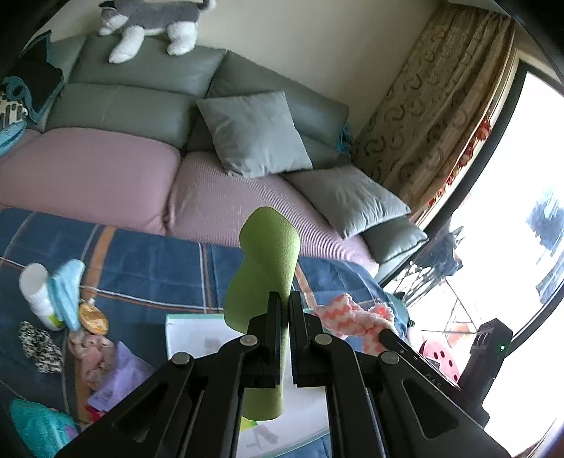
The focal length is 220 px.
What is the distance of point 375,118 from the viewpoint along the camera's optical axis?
130.4 centimetres

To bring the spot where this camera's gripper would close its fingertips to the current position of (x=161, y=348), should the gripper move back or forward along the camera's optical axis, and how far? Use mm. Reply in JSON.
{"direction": "forward", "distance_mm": 119}

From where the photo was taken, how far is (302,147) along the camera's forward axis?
854 mm

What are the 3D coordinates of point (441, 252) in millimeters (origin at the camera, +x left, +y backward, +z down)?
(-1155, -1242, 71)

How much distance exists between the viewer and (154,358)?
23.2 centimetres

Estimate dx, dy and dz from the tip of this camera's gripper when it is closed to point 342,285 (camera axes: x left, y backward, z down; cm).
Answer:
(-16.2, -41.9, 7.8)

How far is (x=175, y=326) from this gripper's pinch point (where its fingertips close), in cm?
23.8

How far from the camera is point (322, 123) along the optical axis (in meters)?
1.039

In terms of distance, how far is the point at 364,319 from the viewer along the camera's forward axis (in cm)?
22.8

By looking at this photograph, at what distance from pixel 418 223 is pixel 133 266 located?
1.296 metres

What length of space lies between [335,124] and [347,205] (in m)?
0.658

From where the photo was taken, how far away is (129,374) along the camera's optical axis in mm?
180

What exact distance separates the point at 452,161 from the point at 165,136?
136.2cm

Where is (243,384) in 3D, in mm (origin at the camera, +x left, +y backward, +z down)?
(13, -64, 51)

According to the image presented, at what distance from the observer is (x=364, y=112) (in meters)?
1.306

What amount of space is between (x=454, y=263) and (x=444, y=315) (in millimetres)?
406

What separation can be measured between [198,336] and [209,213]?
13.05 inches

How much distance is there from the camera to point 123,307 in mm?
254

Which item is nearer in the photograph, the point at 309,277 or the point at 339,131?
the point at 309,277

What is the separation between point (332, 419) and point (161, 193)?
624 millimetres

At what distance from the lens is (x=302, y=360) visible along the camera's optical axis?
0.070 meters

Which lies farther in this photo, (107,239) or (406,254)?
(406,254)

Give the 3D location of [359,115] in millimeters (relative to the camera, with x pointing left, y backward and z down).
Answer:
(-580, -1321, -937)

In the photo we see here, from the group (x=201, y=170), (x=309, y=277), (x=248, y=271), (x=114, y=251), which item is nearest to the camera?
(x=248, y=271)

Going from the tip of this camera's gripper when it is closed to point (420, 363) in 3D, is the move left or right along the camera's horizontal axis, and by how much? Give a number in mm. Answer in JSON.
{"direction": "right", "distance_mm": 132}

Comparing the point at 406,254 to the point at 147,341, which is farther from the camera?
the point at 406,254

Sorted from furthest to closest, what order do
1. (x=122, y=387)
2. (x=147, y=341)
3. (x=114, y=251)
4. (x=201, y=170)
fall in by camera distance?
(x=201, y=170) → (x=114, y=251) → (x=147, y=341) → (x=122, y=387)
